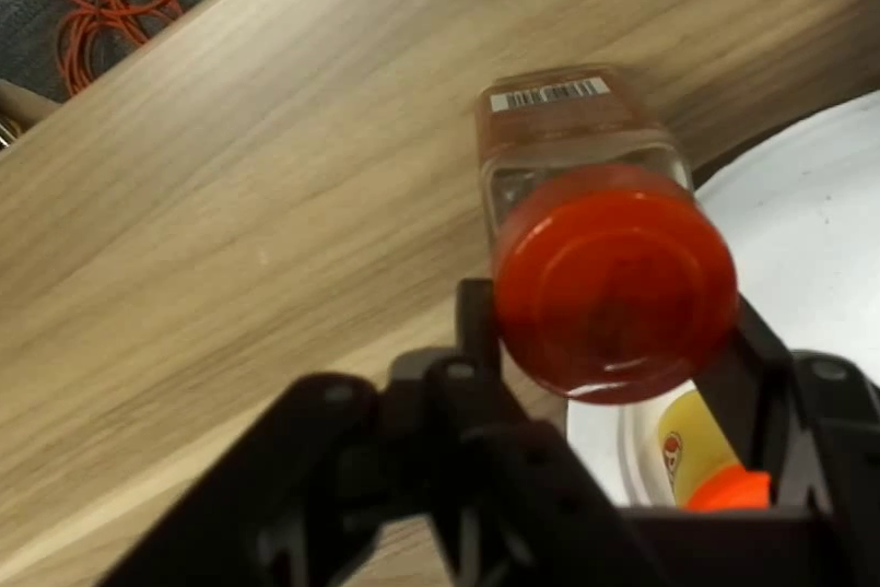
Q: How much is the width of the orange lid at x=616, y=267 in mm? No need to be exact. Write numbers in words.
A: Forty-three millimetres.
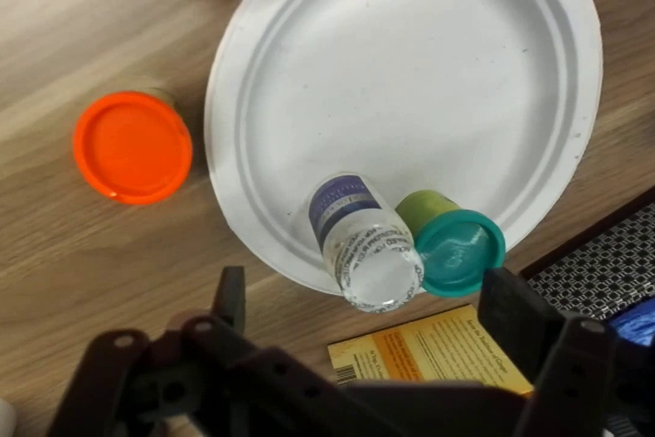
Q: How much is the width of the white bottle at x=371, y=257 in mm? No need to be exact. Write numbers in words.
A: Forty-three millimetres.
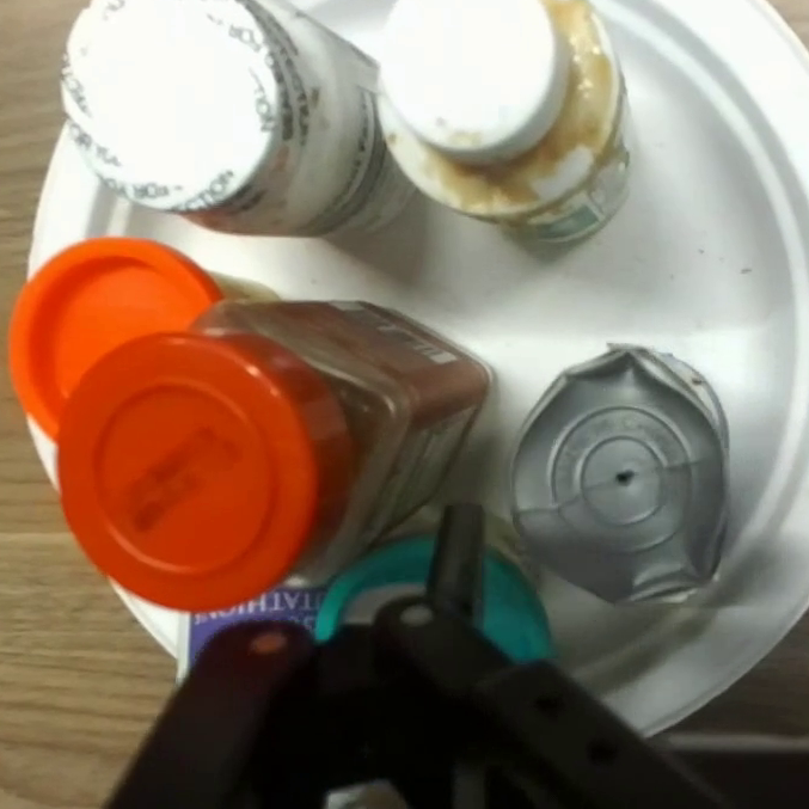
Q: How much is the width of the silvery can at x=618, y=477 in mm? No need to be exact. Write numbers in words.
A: Thirty-nine millimetres.
